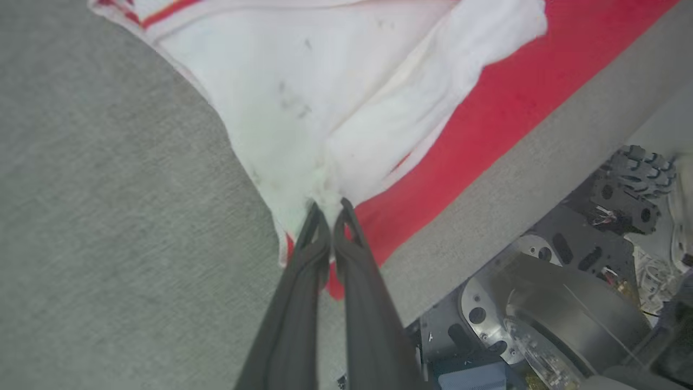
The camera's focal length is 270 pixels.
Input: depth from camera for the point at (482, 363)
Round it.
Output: roughly 40 centimetres
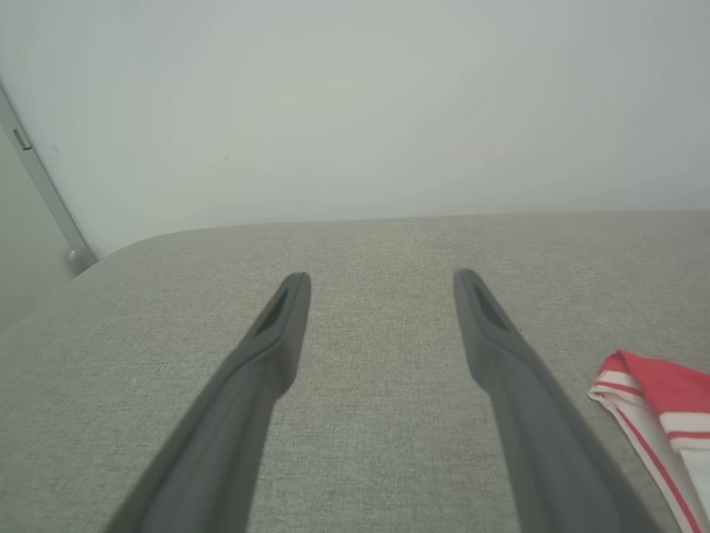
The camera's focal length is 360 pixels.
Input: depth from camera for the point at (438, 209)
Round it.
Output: roughly 61 centimetres
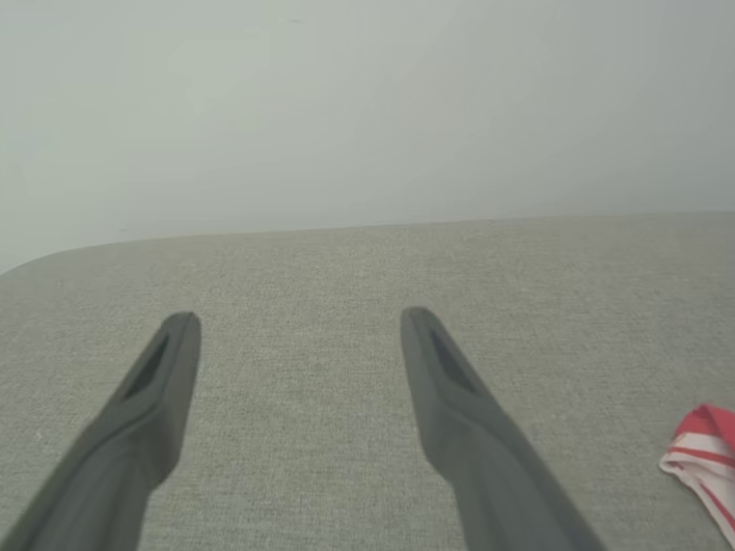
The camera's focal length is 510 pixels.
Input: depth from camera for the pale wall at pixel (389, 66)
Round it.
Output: roughly 56 centimetres
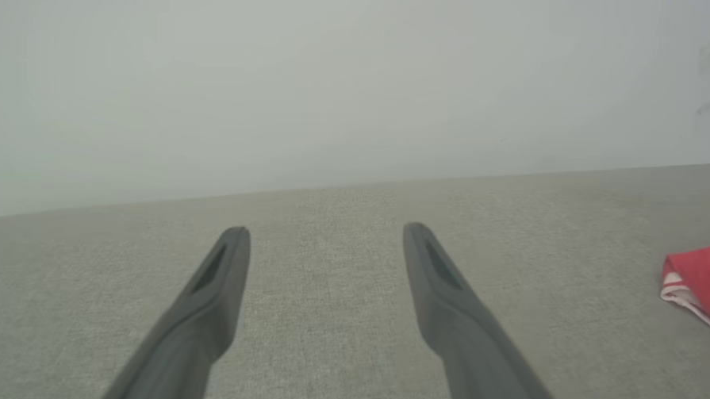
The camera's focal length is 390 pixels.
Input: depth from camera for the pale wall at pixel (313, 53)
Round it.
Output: roughly 53 centimetres
